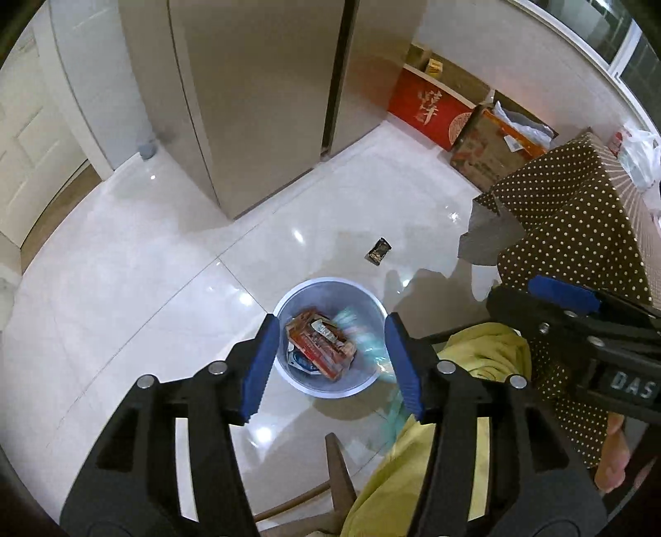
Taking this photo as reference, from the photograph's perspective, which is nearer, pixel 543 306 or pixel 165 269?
pixel 543 306

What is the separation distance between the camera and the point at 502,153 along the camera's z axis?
0.881 metres

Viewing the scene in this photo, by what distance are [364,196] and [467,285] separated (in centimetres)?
51.8

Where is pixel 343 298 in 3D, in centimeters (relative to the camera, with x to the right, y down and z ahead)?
(2.6, 9.5, 57.3)

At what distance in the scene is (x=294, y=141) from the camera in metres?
0.759

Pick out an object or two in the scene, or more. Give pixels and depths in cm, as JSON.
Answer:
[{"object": "bin", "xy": [289, 298], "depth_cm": 50.0}, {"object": "round grey wastebasket", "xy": [372, 304], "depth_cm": 52.5}]

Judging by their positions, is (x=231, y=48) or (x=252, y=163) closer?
(x=231, y=48)

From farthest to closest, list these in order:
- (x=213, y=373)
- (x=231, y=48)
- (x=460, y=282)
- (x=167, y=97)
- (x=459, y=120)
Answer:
(x=459, y=120), (x=460, y=282), (x=167, y=97), (x=231, y=48), (x=213, y=373)

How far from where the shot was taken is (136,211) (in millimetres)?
793

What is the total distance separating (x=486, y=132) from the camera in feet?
2.877

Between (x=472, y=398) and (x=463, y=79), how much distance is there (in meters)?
1.468

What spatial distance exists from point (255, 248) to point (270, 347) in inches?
28.87

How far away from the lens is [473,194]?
106.3cm

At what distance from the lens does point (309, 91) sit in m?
0.624

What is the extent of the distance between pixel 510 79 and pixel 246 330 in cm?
157.5

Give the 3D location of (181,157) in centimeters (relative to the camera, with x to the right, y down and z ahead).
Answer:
(-55.1, -36.1, 76.9)

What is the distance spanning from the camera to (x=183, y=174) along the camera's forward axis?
2.918ft

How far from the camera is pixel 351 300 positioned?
0.564 metres
